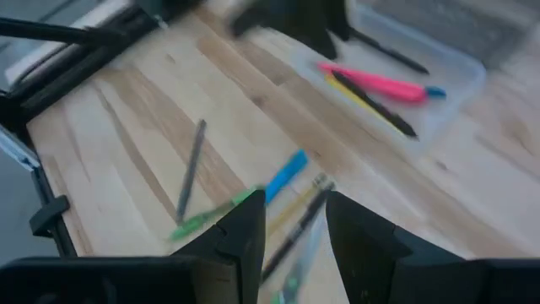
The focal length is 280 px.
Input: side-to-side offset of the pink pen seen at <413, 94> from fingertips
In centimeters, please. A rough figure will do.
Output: Right 17 cm
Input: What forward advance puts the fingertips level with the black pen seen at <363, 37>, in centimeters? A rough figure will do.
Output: 35 cm
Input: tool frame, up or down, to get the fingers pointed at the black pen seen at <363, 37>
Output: Up
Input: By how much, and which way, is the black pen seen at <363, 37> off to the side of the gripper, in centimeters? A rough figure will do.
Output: Right 13 cm
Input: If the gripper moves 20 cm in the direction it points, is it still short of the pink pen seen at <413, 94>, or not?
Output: Yes
